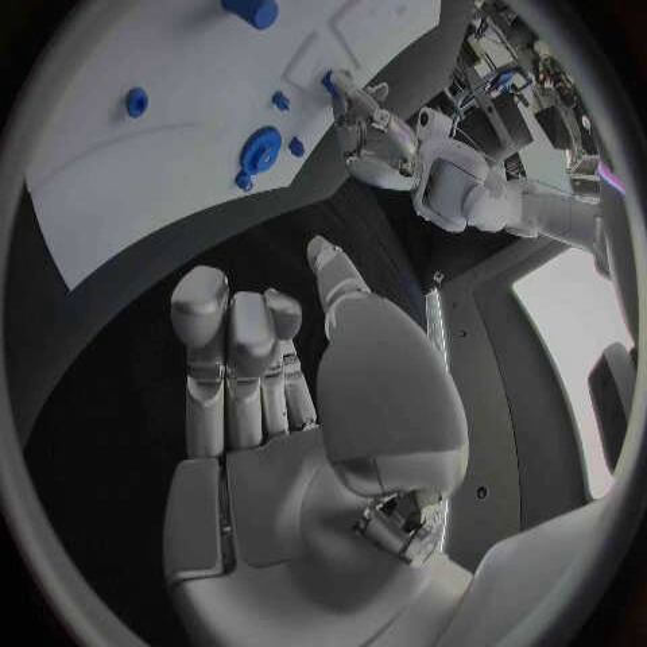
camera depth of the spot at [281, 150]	0.23 m
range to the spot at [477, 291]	1.75 m
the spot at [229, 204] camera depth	0.26 m
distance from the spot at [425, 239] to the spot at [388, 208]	0.62 m
